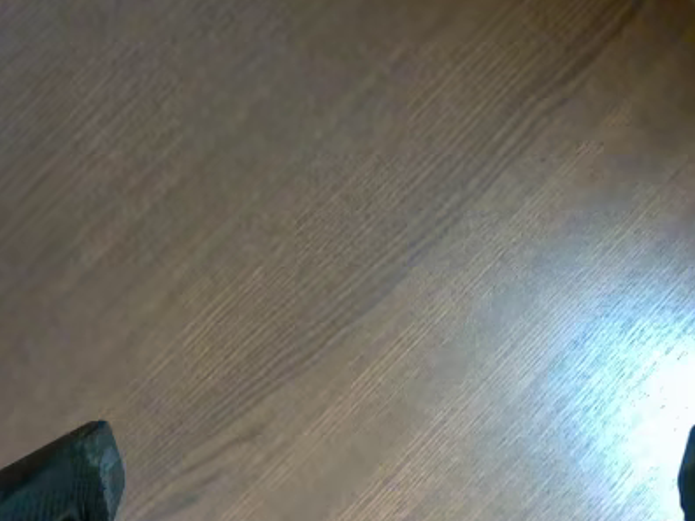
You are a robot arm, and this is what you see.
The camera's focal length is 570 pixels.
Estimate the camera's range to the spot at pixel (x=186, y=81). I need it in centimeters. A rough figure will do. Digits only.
33
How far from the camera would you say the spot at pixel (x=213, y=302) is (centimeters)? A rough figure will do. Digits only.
33
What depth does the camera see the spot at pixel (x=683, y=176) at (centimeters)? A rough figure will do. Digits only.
34
